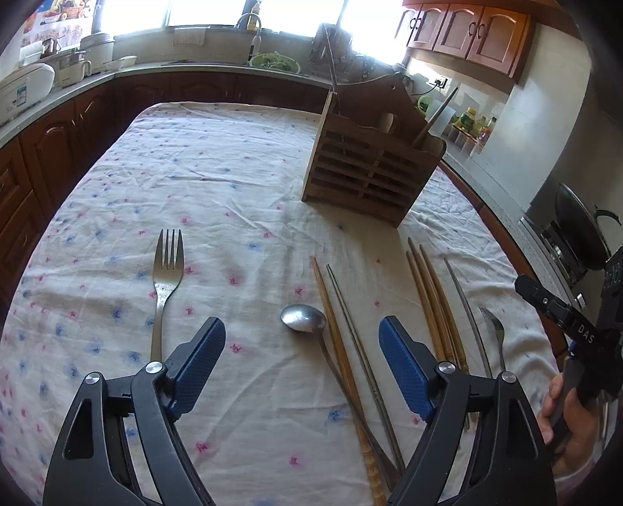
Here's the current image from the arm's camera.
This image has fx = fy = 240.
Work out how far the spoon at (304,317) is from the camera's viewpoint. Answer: 0.183 m or so.
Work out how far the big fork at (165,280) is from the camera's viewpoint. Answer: 0.176 m or so.
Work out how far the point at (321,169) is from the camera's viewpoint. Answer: 0.267 m or so.
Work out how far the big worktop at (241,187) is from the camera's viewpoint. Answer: 0.284 m or so.
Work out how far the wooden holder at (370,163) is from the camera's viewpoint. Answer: 0.255 m or so.
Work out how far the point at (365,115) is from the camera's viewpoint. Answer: 0.261 m or so.
